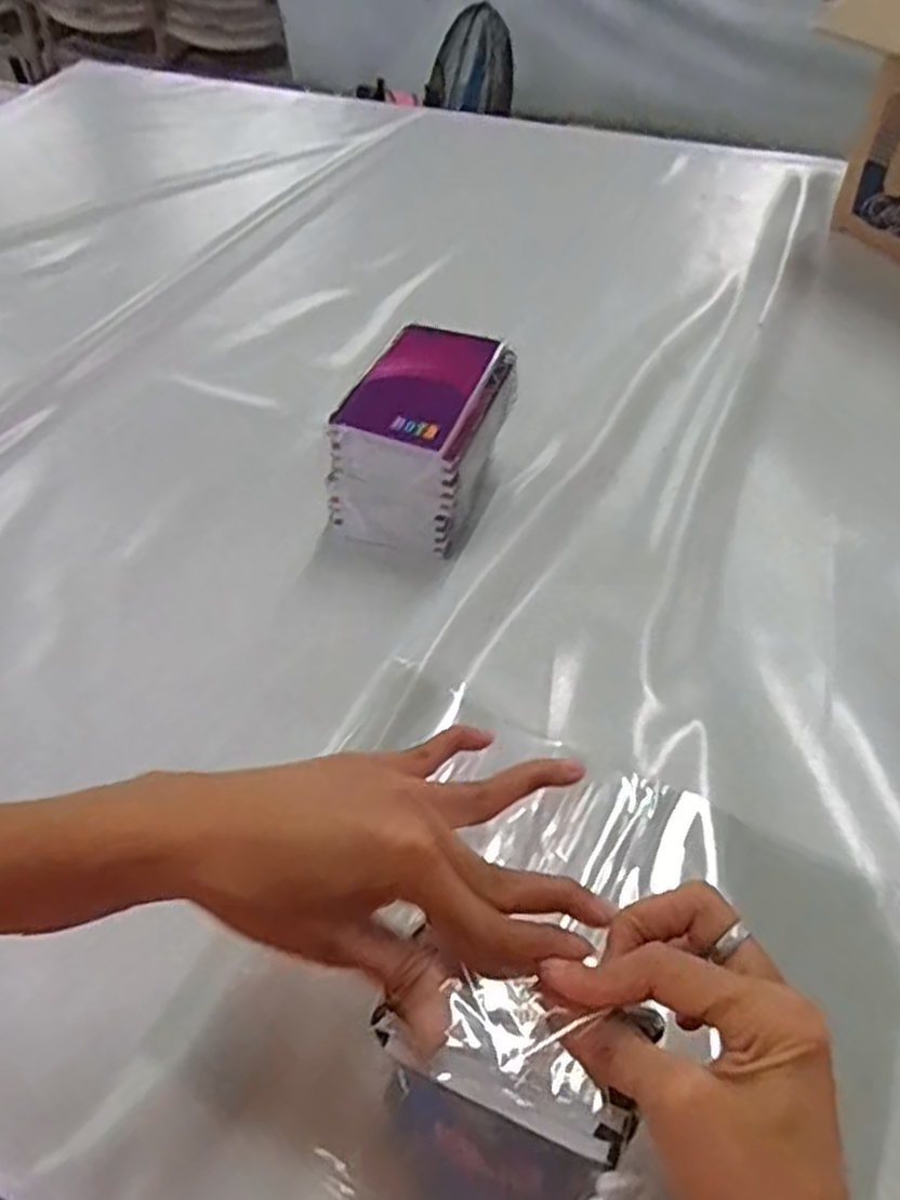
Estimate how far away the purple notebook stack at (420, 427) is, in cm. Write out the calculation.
Endpoints: (451, 331), (370, 545)
Physical size ≈ 17.1 cm
Size in the image = √((451 - 370)² + (545 - 331)²) = 229 px
Focal length ≈ 800 px
Distance = focal length · physical size / size in the image = 800 · 17.1 / 229 = 59.7 cm
